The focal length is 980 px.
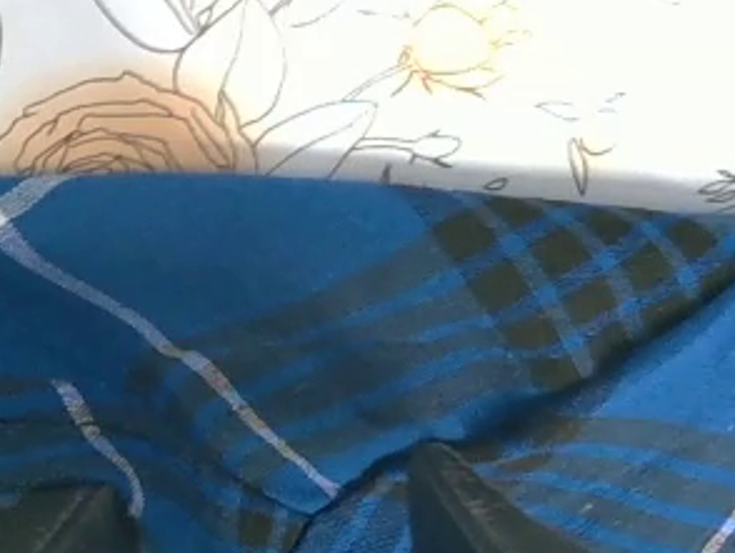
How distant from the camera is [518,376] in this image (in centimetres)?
15.3

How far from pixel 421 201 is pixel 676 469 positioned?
0.215ft

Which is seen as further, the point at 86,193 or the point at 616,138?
the point at 616,138

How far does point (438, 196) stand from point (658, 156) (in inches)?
1.64

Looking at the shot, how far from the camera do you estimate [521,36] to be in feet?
0.485

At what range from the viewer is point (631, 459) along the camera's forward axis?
16.4 centimetres

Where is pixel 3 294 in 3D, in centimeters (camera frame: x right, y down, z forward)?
(-4.8, 0.2, 12.7)

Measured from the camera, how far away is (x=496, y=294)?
0.150 metres

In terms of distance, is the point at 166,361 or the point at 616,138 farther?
the point at 616,138

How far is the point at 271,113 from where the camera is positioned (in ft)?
0.460

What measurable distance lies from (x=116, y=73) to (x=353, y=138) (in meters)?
0.036

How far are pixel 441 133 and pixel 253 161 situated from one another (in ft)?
0.096

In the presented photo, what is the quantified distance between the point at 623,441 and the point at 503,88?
60mm

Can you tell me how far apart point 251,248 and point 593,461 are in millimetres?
68

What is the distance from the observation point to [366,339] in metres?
0.144

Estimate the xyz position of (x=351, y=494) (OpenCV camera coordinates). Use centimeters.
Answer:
(-0.3, 3.4, 15.1)

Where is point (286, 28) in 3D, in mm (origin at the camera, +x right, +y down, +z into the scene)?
(-11, -33, 135)

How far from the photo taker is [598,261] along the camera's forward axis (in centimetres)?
15.6

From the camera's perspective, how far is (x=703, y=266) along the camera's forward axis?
0.529 ft

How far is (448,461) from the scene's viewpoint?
0.133m

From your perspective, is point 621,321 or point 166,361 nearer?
point 166,361
